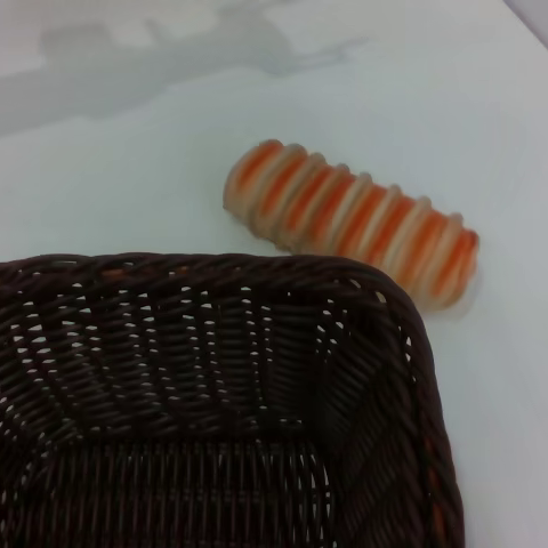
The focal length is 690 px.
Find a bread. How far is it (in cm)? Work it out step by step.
Location: (357, 222)
Edges: (231, 172), (474, 274)
Apparent span = √((474 − 231)² + (274 − 172)²) = 264 px
Actual span ≈ 13.9 cm
Distance from the camera = focal length × actual span / apparent span = 690 × 13.9 / 264 = 36.3 cm
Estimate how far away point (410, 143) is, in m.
0.448
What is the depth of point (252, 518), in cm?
29.5
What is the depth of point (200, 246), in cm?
38.8
